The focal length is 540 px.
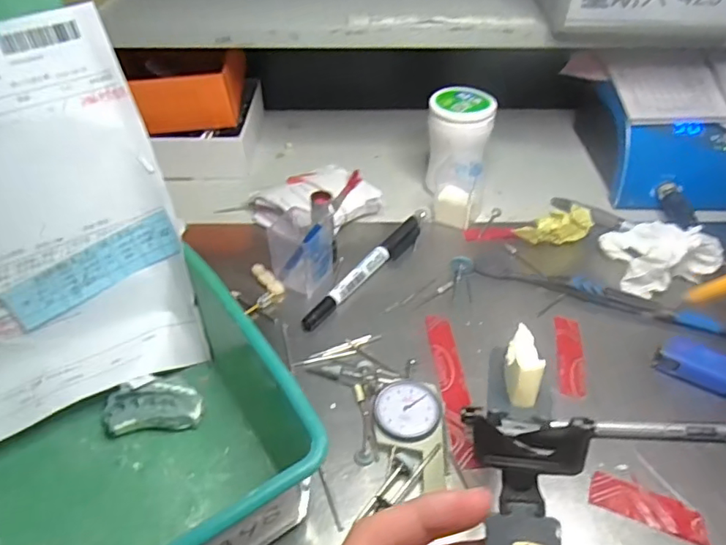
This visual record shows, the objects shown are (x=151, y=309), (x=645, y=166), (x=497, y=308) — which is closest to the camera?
(x=151, y=309)

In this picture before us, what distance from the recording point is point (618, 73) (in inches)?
18.90

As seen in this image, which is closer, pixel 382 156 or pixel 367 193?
pixel 367 193

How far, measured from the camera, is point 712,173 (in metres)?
0.462

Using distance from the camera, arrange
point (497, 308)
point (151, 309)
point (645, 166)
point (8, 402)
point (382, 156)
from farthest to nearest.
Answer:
point (382, 156), point (645, 166), point (497, 308), point (151, 309), point (8, 402)

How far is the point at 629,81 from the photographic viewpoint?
47.5 centimetres

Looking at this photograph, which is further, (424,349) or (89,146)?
(424,349)

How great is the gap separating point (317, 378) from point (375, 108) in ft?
1.345

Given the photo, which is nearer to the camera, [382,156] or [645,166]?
[645,166]

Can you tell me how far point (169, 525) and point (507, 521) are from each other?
16.9cm

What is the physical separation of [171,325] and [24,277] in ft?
0.272

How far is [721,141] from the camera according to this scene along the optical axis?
1.503ft

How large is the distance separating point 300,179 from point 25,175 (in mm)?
227

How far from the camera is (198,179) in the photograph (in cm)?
51.6

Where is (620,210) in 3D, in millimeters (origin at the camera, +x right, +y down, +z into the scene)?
(225, -54, 476)

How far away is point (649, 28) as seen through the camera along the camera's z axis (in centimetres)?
40.2

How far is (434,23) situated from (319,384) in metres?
0.291

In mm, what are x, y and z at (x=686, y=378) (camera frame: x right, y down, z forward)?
(198, 65, 335)

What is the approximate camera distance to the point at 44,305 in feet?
0.999

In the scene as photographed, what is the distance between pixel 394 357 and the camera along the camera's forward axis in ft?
1.141

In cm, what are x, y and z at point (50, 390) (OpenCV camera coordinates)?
(-17.1, 6.5, 29.8)

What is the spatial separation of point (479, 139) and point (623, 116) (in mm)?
128

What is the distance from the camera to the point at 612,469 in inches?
11.47
